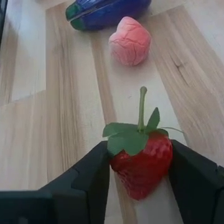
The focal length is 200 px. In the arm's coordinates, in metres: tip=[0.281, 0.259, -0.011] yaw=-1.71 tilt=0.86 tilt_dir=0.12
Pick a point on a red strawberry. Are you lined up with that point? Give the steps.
Red strawberry: pixel (141, 160)
Going straight down, the gripper lands at: (138, 147)
Gap right in the picture ≈ 0.004 m
Gap up in the picture ≈ -0.011 m
Picture right, in the arm's axes = (cos(yaw), sin(yaw)) = (cos(-1.71), sin(-1.71)) = (-0.139, -0.990)
Picture up, in the arm's axes = (-sin(yaw), cos(yaw)) = (0.990, -0.139)
Move = gap right * picture right + gap up * picture up = 0.004 * (-0.139, -0.990) + (-0.011) * (0.990, -0.139) = (-0.011, -0.002) m
Goal = tip + move = (0.281, 0.259) + (-0.011, -0.002) = (0.270, 0.257) m
Length of the move = sqrt((-0.011)^2 + (-0.002)^2) = 0.011 m
Lined up (within 0.02 m)? 0.011 < 0.02, so yes
